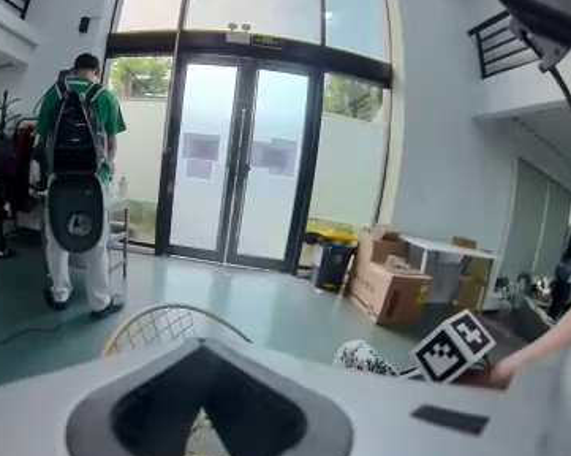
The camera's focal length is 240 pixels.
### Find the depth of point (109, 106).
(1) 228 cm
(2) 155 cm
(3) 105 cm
3

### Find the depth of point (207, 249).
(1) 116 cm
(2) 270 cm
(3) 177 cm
2

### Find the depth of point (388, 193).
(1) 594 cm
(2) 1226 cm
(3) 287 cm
3

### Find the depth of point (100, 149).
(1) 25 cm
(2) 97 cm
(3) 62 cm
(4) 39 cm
2

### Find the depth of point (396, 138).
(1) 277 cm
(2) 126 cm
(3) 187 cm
1

